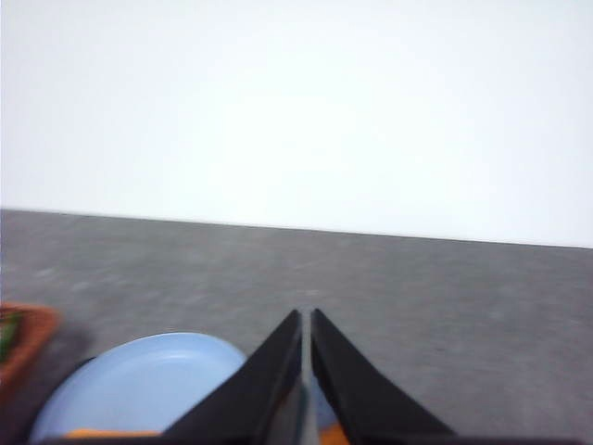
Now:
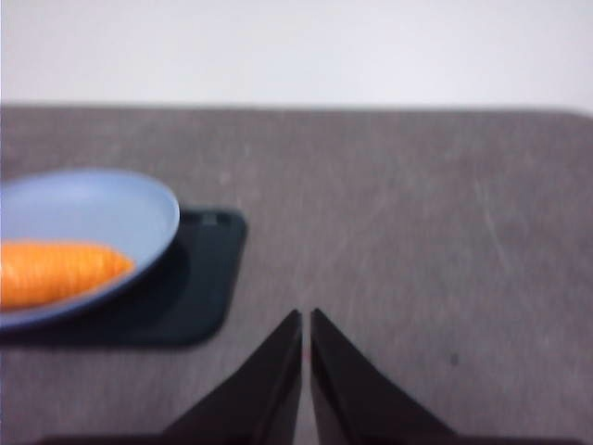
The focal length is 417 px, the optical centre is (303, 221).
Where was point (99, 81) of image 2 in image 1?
[190, 207]
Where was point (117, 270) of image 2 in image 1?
out of view
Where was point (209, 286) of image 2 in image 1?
out of view
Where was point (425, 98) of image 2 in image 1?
[480, 235]
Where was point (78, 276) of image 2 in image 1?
out of view
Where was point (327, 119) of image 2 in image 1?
[385, 256]
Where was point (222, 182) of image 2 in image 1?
hidden
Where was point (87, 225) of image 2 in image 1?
[184, 390]
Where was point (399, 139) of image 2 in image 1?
[453, 290]
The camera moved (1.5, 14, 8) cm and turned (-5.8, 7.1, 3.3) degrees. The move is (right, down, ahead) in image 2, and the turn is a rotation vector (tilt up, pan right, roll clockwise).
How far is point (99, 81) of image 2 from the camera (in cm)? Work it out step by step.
Same point in image 1: (190, 207)
Lens distortion: small
Without the rotation = (190, 207) rotated by (5.8, -7.1, -3.3) degrees = (129, 171)
Shift in y = 171 − 81 = 90 px
Pixels from centre = 171 − 221 = -50 px
Depth = (focal length × move down − pixels from centre × move ahead) / shift = (417 × 14 − (-50) × 8) / 90 = (5838 − (-400)) / 90 = 6238 / 90 = 69.3 cm
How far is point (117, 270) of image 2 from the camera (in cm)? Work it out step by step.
Same point in image 1: out of view, so can't triangulate
Depth ≈ 27.9 cm
